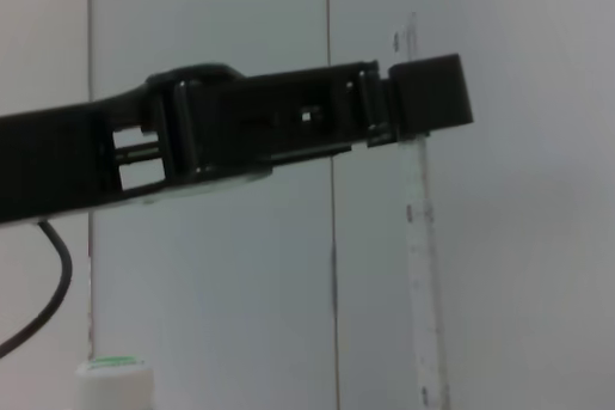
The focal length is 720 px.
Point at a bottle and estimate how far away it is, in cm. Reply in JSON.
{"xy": [115, 385], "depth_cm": 28.3}
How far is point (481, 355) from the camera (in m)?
0.461
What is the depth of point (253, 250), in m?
0.636
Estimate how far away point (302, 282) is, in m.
0.588
